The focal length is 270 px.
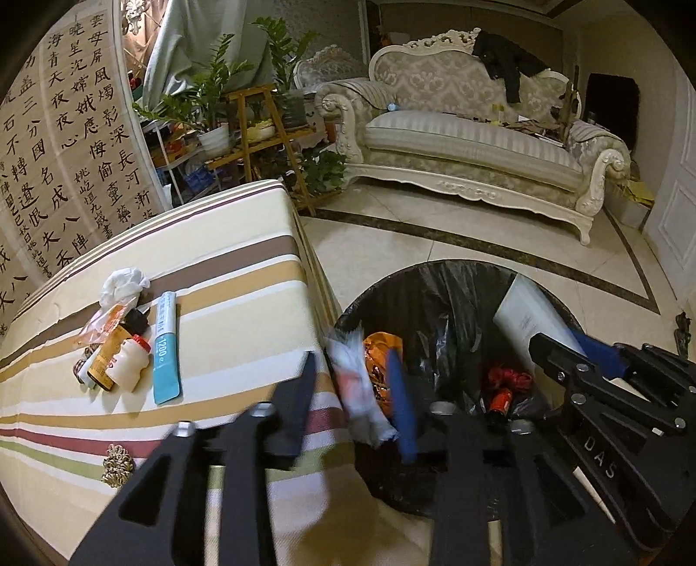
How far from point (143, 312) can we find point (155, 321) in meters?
0.02

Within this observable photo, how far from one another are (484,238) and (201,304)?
130.1 centimetres

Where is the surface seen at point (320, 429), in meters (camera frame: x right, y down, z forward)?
(-0.015, 0.065, 0.115)

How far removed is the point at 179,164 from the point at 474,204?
163.8 cm

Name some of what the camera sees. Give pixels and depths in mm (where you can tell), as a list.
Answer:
- small white bottle [126,366]
- sofa [479,144]: 1062 mm
- black bag [435,283]: 289 mm
- blurred silver snack wrapper [361,392]
- striped table [244,261]: 209 mm
- orange wrapper [105,327]

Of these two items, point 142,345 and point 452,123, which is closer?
point 142,345

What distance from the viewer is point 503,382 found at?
0.28 m

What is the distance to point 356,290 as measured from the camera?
1.02 metres

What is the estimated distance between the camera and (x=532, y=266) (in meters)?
1.04

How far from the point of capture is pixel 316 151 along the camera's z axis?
135.2 centimetres

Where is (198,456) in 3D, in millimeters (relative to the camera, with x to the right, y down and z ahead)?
(-44, 47, 57)

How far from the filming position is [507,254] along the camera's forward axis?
1.10 metres

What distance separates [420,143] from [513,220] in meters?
0.67

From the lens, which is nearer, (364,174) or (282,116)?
(282,116)

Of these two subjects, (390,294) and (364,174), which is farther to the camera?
(364,174)

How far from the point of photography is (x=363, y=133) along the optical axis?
1.29 metres

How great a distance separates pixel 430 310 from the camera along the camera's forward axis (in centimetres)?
29.2

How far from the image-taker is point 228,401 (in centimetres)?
12.7
